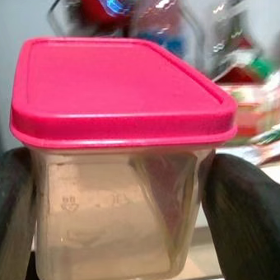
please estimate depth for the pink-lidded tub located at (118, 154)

About 8.9 cm

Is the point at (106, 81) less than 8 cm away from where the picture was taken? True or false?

False

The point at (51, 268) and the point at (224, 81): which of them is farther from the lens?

The point at (224, 81)

